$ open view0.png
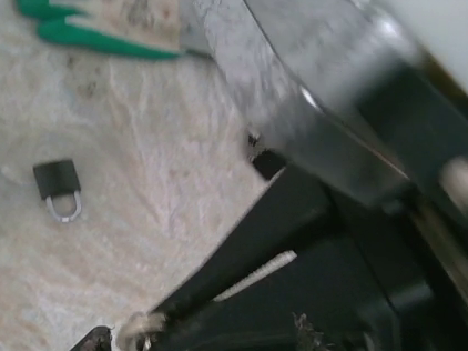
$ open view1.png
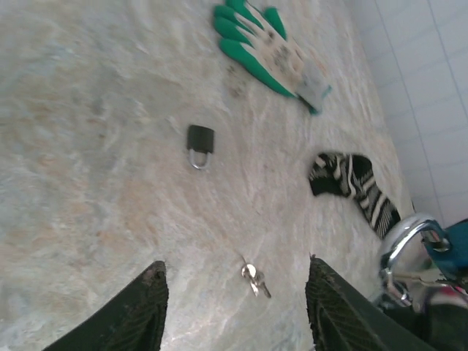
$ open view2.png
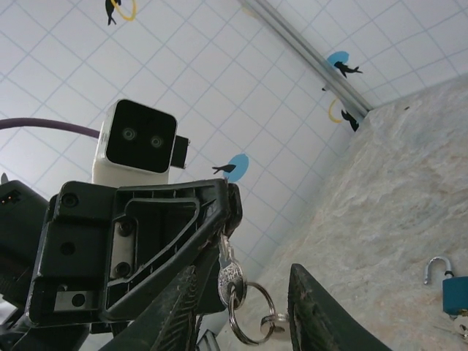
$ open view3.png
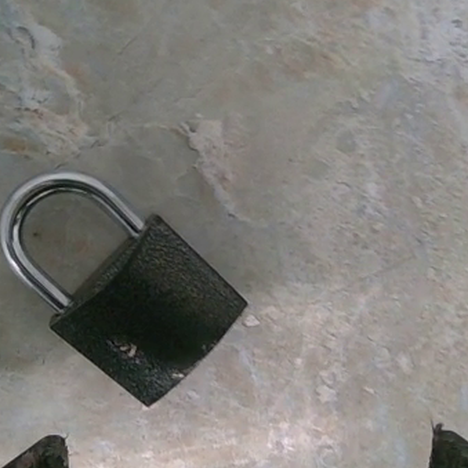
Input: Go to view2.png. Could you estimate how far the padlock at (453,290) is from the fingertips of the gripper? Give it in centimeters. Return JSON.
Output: {"value_cm": 31.5}
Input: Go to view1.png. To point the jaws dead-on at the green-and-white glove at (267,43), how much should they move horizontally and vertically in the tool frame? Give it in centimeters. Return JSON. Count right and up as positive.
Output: {"right_cm": 4.6, "up_cm": 5.3}
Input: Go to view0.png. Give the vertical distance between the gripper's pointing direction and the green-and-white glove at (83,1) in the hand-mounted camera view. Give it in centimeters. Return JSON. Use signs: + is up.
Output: {"up_cm": 5.0}
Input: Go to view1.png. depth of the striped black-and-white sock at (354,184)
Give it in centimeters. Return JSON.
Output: {"value_cm": 47.5}
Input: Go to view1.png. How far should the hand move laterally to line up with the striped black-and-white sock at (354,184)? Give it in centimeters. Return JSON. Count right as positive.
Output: {"right_cm": 20.0}
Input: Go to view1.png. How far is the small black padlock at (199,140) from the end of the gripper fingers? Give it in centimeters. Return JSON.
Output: {"value_cm": 24.7}
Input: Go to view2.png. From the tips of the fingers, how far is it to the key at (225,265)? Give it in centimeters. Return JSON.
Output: {"value_cm": 1.0}
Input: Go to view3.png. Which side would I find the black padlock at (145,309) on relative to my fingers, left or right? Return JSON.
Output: {"value": "left"}
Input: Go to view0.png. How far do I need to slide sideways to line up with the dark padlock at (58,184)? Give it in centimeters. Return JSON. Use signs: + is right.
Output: {"right_cm": -11.4}
